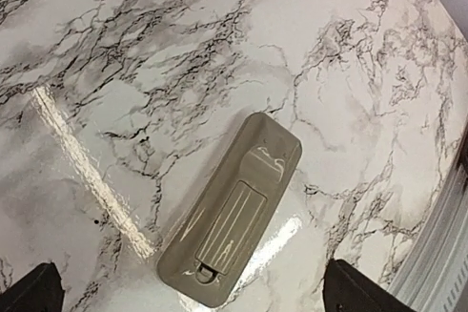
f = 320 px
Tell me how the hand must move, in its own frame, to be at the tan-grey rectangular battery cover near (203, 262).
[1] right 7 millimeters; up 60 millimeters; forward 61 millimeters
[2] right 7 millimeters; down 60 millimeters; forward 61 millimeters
[2]
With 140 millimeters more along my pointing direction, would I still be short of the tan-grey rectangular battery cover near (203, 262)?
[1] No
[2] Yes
[1]
